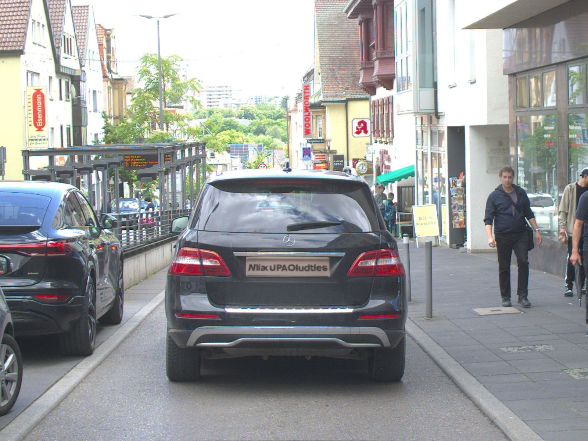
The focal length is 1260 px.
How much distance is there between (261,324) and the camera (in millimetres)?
9157

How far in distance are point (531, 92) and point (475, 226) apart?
9190mm

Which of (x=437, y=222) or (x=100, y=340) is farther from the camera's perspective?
(x=437, y=222)

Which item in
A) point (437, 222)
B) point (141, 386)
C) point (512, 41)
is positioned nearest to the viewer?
point (141, 386)

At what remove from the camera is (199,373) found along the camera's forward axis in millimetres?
9824

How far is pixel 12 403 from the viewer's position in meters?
8.43

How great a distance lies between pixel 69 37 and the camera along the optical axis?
7205 cm

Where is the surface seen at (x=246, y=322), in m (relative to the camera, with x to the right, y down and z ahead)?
(-0.35, 0.74, 9.20)

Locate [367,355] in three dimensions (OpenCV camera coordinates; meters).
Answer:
(0.59, 1.08, 10.12)

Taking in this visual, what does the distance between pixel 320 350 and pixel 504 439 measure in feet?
6.04

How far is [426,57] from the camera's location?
33352mm

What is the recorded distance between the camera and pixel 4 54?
199ft

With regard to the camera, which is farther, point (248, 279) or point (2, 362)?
point (248, 279)

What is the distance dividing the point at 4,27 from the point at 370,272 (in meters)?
55.3

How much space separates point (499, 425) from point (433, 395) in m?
1.31

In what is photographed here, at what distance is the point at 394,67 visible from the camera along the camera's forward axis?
44.7m

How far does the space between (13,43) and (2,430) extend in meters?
55.0

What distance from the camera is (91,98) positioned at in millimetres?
77356

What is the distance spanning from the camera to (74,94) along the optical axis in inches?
2912

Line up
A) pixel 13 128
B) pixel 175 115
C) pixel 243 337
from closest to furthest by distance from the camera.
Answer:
1. pixel 243 337
2. pixel 175 115
3. pixel 13 128

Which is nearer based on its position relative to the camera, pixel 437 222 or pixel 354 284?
pixel 354 284

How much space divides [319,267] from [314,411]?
1.09 m

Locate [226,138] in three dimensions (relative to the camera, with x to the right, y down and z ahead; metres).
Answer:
(-2.49, -2.98, 46.08)
